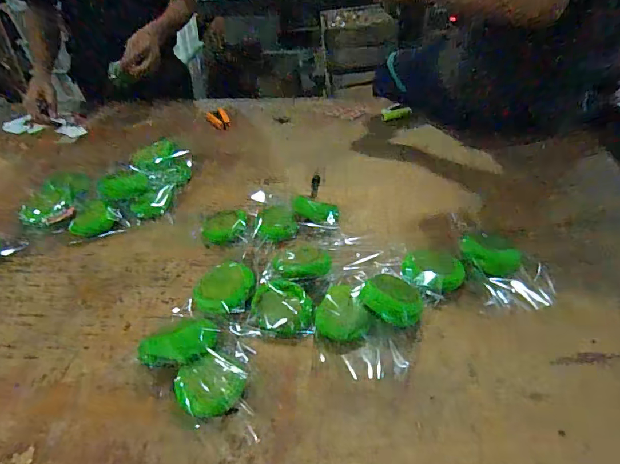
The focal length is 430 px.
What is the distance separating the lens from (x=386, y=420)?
1.508ft

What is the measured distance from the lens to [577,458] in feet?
1.363

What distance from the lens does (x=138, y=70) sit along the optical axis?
119.4 centimetres

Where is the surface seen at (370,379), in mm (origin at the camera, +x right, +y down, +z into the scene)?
(71, 171, 497)

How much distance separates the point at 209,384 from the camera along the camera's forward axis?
1.587ft

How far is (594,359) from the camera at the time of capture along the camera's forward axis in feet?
1.632

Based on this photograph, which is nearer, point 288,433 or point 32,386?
point 288,433

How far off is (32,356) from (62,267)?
184mm

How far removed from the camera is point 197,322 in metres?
0.554

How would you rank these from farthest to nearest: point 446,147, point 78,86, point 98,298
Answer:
1. point 78,86
2. point 446,147
3. point 98,298

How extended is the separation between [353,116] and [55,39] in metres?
0.903

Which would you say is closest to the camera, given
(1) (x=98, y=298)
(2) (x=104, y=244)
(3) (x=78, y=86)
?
(1) (x=98, y=298)

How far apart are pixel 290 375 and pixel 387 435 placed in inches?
5.01

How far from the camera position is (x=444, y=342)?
0.532m

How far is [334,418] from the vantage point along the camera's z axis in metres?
0.467

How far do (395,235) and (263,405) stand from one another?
0.348m

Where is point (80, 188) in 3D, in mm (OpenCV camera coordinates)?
(-447, -84, 831)

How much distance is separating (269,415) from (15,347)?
0.364 m

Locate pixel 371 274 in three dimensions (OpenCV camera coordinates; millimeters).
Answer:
(86, 59, 597)

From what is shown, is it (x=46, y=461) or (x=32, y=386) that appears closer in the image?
(x=46, y=461)

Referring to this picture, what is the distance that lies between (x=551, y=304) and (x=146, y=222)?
2.164 ft

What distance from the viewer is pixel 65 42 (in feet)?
4.130

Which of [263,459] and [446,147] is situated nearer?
[263,459]
